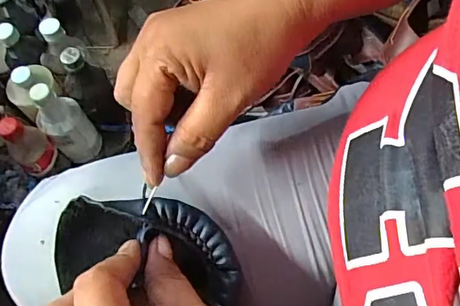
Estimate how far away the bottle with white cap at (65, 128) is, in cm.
74.3
